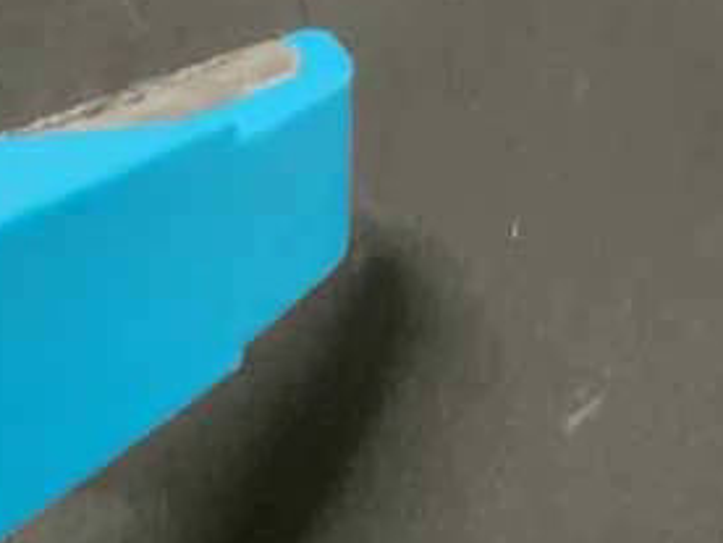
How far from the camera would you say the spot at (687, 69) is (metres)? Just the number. 0.252
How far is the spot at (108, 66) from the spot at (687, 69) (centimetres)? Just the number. 12.4
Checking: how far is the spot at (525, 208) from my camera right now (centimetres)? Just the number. 22.4
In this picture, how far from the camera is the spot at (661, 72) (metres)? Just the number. 0.251
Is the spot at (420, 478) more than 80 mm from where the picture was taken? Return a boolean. True
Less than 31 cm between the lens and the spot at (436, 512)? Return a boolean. True
